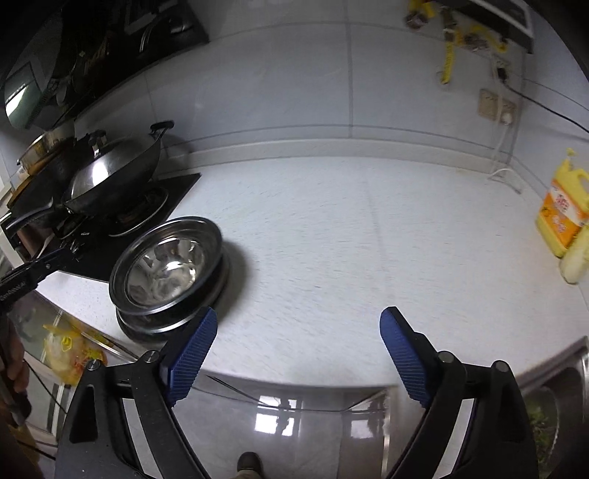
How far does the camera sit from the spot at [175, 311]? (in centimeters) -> about 22.3 centimeters
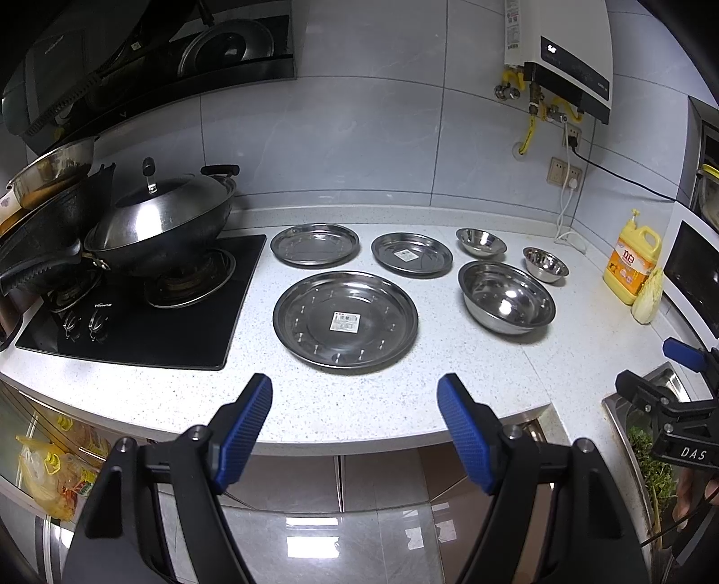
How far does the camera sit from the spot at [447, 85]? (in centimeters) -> about 48.3 centimeters
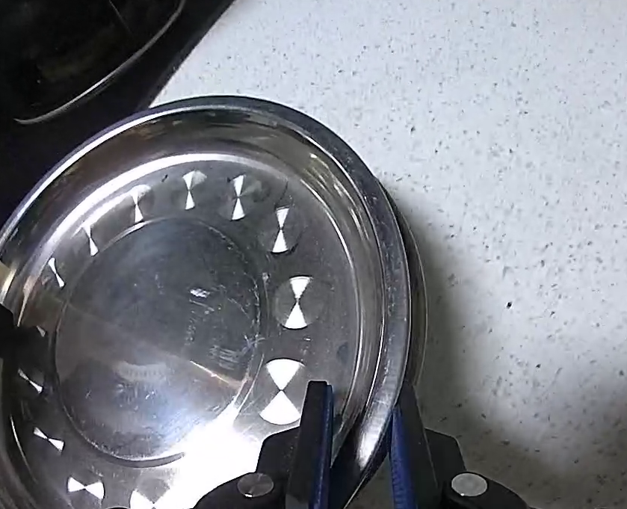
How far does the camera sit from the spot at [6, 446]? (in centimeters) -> about 14.2 centimeters
